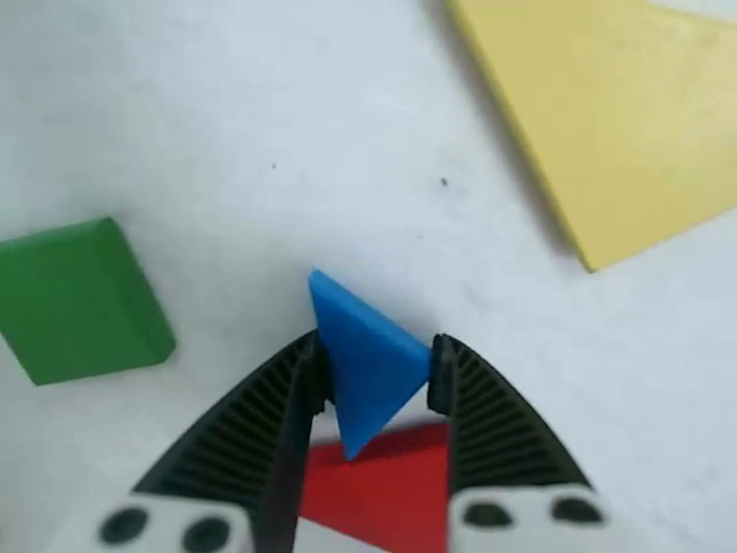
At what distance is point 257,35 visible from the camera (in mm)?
97

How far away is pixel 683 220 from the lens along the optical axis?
101 millimetres

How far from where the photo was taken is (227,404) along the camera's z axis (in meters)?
0.098

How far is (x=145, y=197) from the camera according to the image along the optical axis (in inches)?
4.40

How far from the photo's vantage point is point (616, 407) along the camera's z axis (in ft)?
0.427

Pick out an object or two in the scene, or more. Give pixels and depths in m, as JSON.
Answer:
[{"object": "green square", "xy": [81, 302], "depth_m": 0.114}, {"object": "red triangle", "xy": [380, 490], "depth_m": 0.137}, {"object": "large yellow triangle", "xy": [610, 115], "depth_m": 0.095}, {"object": "small blue triangle", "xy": [369, 358], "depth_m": 0.116}]

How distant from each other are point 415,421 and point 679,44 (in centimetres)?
9.9

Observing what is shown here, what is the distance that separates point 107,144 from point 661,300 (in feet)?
0.406

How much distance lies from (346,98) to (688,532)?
15.1 cm

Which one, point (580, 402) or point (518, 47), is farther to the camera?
point (580, 402)

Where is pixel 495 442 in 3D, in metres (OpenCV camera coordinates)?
(0.020, 0.028, 0.088)

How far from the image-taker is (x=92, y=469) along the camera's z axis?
149mm

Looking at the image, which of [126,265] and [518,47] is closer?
[518,47]

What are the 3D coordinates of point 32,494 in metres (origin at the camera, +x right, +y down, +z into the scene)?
(-0.104, 0.065, 0.155)

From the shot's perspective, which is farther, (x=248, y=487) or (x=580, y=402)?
(x=580, y=402)

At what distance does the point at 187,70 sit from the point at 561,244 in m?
0.084

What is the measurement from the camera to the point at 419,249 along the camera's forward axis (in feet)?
0.374

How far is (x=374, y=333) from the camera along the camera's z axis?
11.3 cm
